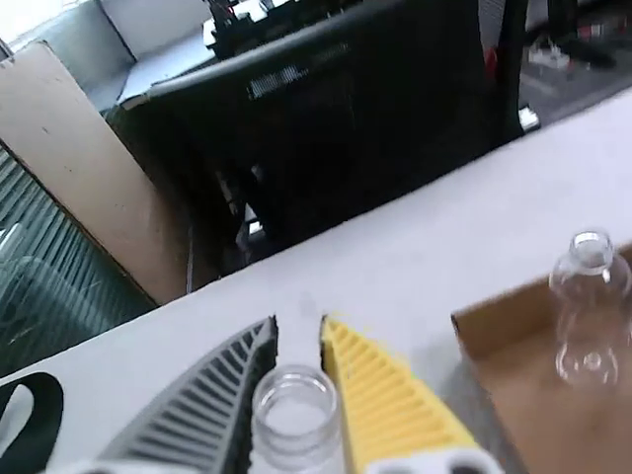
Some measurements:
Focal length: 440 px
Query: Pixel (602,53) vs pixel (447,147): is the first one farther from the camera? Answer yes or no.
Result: yes
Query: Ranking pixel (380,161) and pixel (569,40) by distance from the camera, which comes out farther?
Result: Pixel (569,40) lies farther out.
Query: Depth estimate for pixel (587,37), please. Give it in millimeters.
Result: The depth is 1890 mm.
